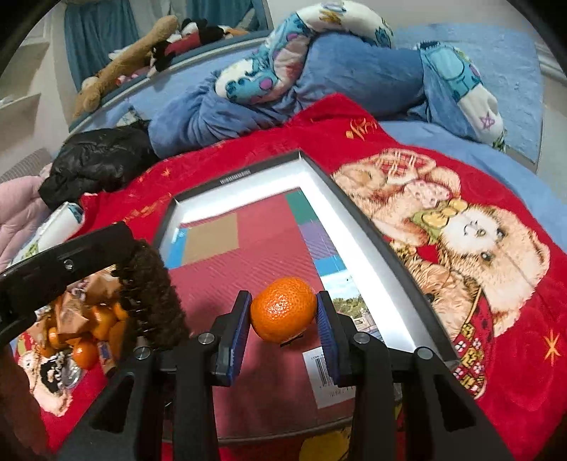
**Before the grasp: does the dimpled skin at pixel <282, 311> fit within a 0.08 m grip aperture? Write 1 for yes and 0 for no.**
1

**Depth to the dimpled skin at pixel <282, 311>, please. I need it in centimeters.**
9.9

